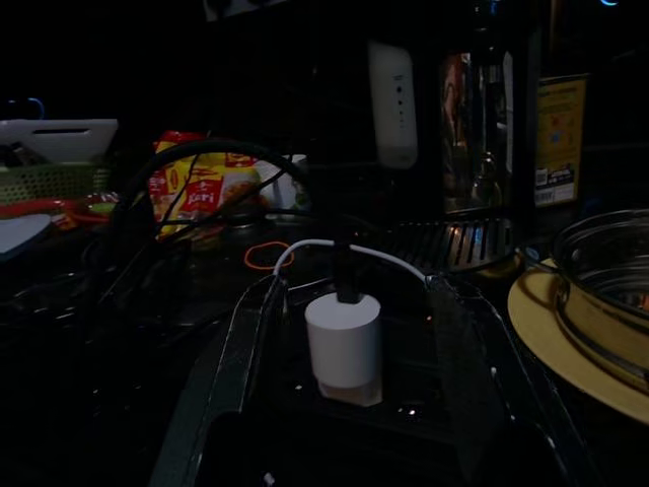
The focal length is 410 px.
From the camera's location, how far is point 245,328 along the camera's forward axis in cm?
8.1

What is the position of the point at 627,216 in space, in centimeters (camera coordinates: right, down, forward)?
(19.2, -1.4, 26.3)

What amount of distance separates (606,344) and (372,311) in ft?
0.400

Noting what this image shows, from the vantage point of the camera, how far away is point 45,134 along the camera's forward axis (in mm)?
643

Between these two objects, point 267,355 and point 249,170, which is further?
point 249,170

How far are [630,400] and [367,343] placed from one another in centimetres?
12.0

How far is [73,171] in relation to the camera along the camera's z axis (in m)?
0.697

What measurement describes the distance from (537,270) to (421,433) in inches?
7.08

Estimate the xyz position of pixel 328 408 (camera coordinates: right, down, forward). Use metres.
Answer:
(0.000, 0.079, 0.192)

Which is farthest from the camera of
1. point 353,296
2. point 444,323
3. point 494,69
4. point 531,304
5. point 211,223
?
point 211,223

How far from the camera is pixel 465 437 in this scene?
76 millimetres

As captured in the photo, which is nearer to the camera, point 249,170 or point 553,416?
point 553,416

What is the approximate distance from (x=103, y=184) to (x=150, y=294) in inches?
19.06

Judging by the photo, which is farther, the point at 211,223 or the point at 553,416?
the point at 211,223

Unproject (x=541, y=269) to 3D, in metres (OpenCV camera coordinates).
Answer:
(0.150, 0.022, 0.290)

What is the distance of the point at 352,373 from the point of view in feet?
0.588

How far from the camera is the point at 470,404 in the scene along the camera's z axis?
77 mm

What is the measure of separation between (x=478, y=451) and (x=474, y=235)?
0.298m

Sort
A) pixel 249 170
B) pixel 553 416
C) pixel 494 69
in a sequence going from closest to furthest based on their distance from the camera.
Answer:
pixel 553 416
pixel 494 69
pixel 249 170

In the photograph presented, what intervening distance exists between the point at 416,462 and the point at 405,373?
0.138ft

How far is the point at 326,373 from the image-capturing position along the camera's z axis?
18.2 centimetres

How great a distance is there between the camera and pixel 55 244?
1.810 feet

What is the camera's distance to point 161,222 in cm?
50.9
